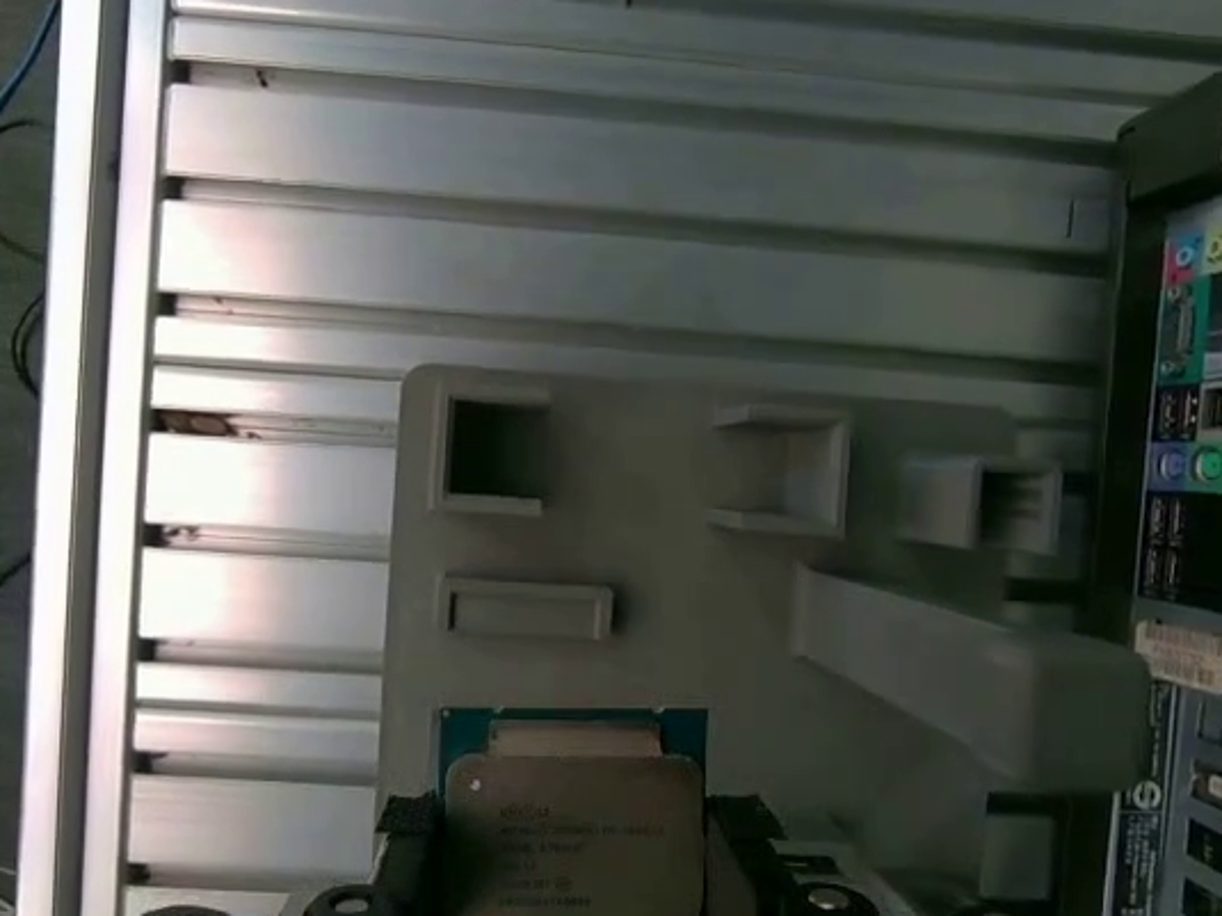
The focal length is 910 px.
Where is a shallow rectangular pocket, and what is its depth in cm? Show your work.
Location: (524, 606)
Opposite edges: (445, 604), (611, 615)
Size in the image = √((611 − 445)² + (615 − 604)²) = 166 px
Real size ≈ 5.5 cm
Distance from the camera = focal length × real size ÷ size in the image = 910 × 5.5 ÷ 166 = 30.2 cm
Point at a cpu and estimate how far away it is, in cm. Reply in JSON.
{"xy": [569, 857], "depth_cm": 14.4}
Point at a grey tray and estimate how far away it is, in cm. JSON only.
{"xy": [702, 519], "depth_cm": 31.1}
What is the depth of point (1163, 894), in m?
0.310
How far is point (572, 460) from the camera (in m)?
0.308
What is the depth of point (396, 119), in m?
0.308
